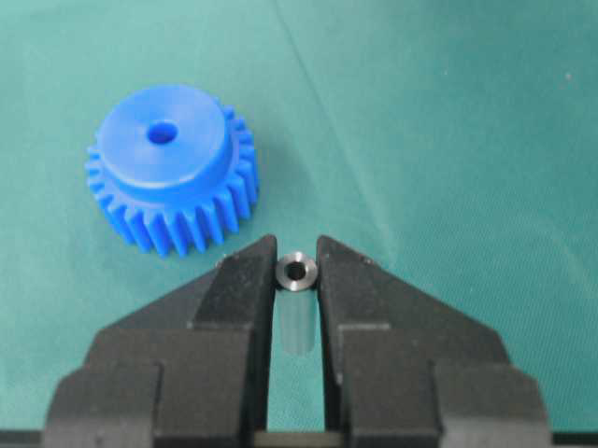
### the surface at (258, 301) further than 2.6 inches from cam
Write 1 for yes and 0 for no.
1

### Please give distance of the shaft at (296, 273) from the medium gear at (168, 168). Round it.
5 inches

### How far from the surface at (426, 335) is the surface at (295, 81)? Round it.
11 inches

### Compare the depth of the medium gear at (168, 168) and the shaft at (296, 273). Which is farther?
the medium gear

